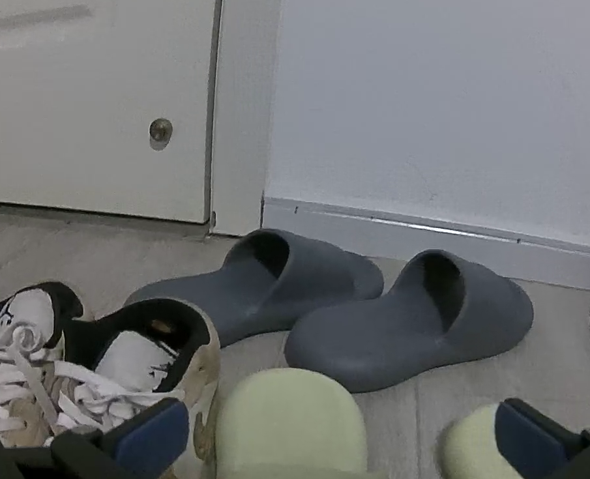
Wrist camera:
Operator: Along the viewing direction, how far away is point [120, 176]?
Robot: 615 mm
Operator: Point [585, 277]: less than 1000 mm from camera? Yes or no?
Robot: yes
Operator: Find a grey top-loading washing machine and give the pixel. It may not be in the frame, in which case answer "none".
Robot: none
